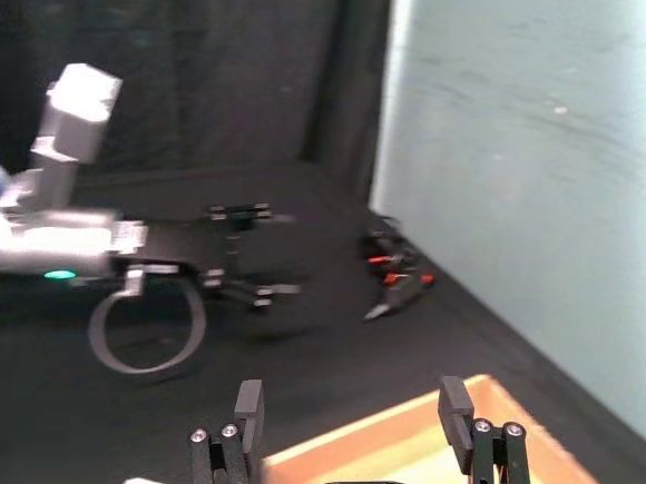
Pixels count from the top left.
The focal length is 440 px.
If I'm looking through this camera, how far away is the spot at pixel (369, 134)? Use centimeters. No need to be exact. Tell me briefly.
The spot at pixel (369, 134) sits about 104 centimeters away.
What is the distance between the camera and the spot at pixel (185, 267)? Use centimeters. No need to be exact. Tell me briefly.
Estimated at 35 centimeters.
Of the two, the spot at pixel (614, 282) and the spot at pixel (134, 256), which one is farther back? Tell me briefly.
The spot at pixel (614, 282).
